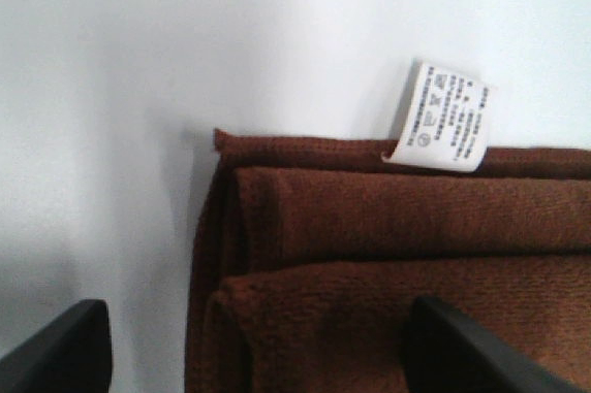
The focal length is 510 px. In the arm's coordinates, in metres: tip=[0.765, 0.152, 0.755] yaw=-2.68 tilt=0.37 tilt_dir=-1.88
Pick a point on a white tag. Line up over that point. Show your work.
White tag: at (438, 116)
Spot straight below the gripper: (258, 334)
Gap right in the picture ~ 0.058 m
Gap up in the picture ~ 0.055 m
Picture right, in the arm's axes = (cos(yaw), sin(yaw)) = (cos(-2.68), sin(-2.68)) = (-0.895, -0.445)
Picture up, in the arm's axes = (-sin(yaw), cos(yaw)) = (0.445, -0.895)
Move = gap right * picture right + gap up * picture up = 0.058 * (-0.895, -0.445) + 0.055 * (0.445, -0.895) = (-0.027, -0.075) m
New position = tip + move = (0.765, 0.152) + (-0.027, -0.075) = (0.738, 0.077) m
Distance to move = sqrt((-0.027)**2 + (-0.075)**2) = 0.080 m
Lined up before the move (within 0.02 m)? 0.080 >= 0.02, so no
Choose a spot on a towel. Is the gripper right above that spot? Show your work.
Towel: at (385, 316)
Spot straight below the gripper: (258, 334)
Gap right in the picture ~ 0.029 m
Gap up in the picture ~ 0.006 m
Picture right, in the arm's axes = (cos(yaw), sin(yaw)) = (cos(-2.68), sin(-2.68)) = (-0.895, -0.445)
Picture up, in the arm's axes = (-sin(yaw), cos(yaw)) = (0.445, -0.895)
Move = gap right * picture right + gap up * picture up = 0.029 * (-0.895, -0.445) + 0.006 * (0.445, -0.895) = (-0.023, -0.018) m
New position = tip + move = (0.765, 0.152) + (-0.023, -0.018) = (0.742, 0.134) m
Distance to move = sqrt((-0.023)**2 + (-0.018)**2) = 0.029 m
Lined up (within 0.02 m)? 0.029 >= 0.02, so no
